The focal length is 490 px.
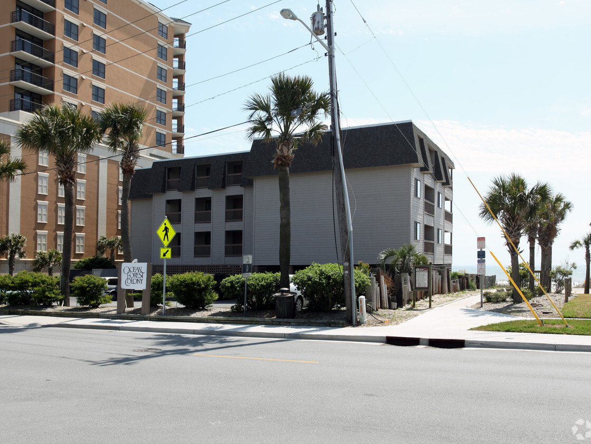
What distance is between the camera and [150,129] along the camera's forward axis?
58296 millimetres

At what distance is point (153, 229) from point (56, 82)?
20.5 meters

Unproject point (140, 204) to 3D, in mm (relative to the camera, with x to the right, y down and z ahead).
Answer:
(-12647, -1438, 40206)

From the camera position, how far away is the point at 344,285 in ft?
56.1

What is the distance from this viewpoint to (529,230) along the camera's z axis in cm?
2844

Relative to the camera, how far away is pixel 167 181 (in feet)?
124

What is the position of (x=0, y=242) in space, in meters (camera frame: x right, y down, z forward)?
(-23.28, 1.65, 39.01)

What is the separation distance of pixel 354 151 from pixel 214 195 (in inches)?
474

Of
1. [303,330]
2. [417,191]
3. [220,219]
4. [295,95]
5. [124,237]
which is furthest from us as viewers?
[220,219]

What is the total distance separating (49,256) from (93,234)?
613 cm

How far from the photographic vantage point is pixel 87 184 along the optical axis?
47262 mm

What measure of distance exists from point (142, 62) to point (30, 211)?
23200 millimetres

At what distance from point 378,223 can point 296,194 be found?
5720mm

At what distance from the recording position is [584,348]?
11.2m

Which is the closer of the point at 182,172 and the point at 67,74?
the point at 182,172

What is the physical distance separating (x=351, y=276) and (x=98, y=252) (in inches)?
1522

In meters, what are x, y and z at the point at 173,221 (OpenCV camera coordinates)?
(-9.46, -0.02, 38.27)

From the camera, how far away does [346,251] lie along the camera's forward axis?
1644 centimetres

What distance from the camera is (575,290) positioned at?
39272 millimetres

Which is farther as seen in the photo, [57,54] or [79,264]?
[57,54]

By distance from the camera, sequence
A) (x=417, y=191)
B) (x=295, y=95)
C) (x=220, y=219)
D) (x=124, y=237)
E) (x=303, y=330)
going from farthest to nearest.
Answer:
(x=220, y=219), (x=417, y=191), (x=124, y=237), (x=295, y=95), (x=303, y=330)

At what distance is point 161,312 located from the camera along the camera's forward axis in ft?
64.2

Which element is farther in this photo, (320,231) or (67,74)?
(67,74)
